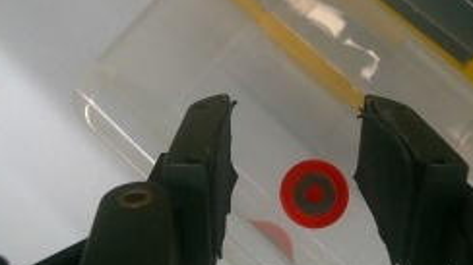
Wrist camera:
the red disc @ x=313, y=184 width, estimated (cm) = 2.8
